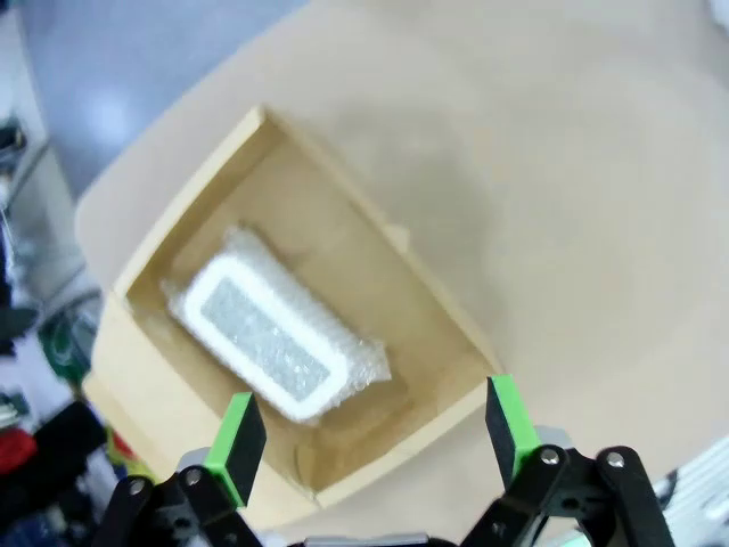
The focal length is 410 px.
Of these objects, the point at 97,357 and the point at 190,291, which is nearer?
the point at 190,291

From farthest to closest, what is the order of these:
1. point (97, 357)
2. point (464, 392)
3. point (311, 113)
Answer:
point (97, 357)
point (311, 113)
point (464, 392)

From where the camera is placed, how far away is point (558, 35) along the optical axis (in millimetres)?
271

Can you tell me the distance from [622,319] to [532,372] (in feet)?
0.313

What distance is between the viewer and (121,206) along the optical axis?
36.4cm

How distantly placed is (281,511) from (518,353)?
249 mm

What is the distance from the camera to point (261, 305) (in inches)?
11.87

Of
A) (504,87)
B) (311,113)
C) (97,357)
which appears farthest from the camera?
(97,357)

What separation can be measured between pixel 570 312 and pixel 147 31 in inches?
63.81

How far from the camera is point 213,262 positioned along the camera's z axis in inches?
11.80

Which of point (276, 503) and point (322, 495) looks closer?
point (322, 495)

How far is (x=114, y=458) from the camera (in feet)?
4.336

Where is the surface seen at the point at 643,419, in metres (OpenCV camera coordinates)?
(0.278, 0.140, 0.337)

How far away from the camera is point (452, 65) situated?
0.959 ft

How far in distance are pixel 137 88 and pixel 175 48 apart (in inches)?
8.21

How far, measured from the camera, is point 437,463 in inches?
14.80

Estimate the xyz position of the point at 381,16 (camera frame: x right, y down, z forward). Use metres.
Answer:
(0.011, -0.214, 0.290)

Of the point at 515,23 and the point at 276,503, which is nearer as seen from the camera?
the point at 515,23

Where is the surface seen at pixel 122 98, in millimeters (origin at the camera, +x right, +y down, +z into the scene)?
(-914, -679, 1254)

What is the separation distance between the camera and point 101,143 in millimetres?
1302

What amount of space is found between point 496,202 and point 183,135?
0.916 feet

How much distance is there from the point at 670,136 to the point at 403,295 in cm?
27.8

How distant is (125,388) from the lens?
13.57 inches
